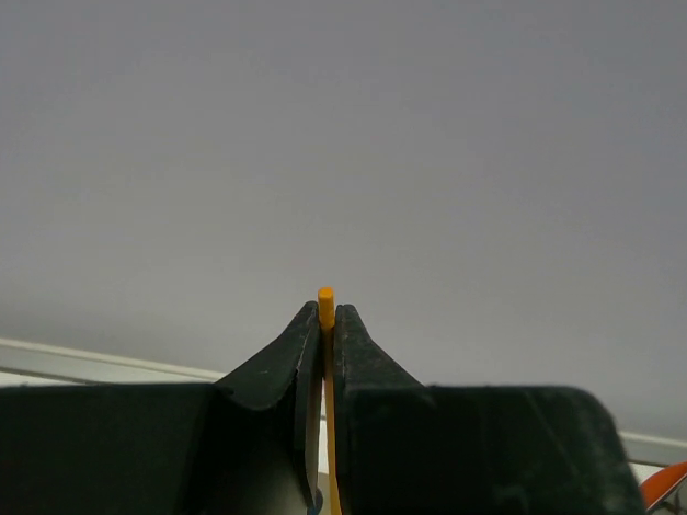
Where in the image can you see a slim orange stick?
(324, 299)

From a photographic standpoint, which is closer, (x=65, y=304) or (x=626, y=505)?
(x=626, y=505)

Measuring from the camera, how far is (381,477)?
2.9 cm

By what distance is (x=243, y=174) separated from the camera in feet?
1.113

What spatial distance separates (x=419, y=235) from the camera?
1.194 feet

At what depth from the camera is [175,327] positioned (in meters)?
0.422

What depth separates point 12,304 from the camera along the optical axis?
1.337ft

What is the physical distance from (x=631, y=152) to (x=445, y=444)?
14.80 inches

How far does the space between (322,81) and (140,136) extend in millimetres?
144

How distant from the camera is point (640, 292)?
39.2 centimetres

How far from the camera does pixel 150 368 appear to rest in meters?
0.428

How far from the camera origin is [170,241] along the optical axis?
37.4cm

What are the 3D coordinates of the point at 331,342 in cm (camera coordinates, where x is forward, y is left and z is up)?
(12.5, 0.4, -2.5)

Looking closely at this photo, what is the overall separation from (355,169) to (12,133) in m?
0.261

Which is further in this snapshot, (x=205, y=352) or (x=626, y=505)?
(x=205, y=352)

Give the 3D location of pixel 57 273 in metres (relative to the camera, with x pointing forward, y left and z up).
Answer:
(0.394, 0.264, -0.015)

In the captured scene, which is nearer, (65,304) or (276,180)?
(276,180)

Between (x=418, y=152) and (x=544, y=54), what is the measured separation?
106mm
